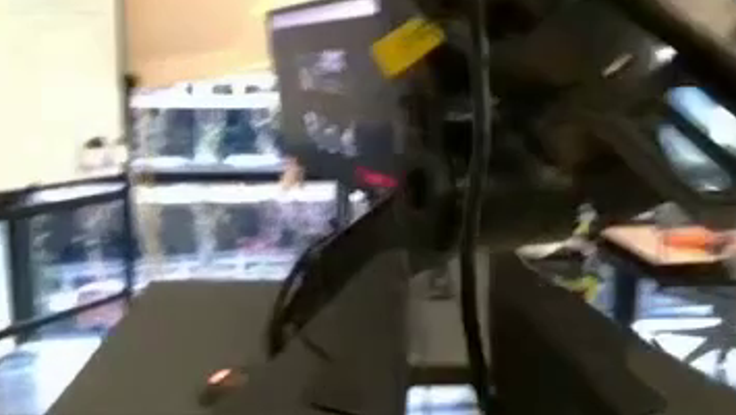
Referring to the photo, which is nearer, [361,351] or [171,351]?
[361,351]

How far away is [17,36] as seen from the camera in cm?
253.0

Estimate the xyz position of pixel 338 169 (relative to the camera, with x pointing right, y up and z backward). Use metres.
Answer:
(-0.049, 0.068, -1.160)

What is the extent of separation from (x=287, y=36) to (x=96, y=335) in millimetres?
2476

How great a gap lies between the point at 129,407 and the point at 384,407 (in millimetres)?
948

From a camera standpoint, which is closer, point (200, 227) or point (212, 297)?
point (212, 297)

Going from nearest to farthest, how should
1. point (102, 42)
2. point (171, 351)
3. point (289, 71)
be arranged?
point (171, 351)
point (289, 71)
point (102, 42)

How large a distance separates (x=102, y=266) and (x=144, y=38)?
3.569 ft

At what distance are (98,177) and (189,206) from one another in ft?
1.522

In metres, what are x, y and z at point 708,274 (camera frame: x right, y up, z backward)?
(1.032, -0.203, -2.016)

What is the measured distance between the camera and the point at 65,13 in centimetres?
266.4

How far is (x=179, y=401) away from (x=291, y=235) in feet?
7.887

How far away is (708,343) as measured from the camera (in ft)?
10.458

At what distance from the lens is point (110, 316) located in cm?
324.0

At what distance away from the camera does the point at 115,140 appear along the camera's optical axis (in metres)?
2.947

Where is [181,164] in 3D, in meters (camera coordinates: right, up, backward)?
(-0.883, 0.205, -3.192)

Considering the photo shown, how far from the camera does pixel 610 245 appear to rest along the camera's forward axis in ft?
7.560

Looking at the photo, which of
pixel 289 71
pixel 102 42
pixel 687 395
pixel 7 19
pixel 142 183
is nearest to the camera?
pixel 687 395

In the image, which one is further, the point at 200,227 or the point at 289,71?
the point at 200,227

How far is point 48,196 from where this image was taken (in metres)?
2.755

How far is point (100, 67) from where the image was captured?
111.51 inches

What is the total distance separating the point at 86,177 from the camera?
2.867 m

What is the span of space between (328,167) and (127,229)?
224.3cm
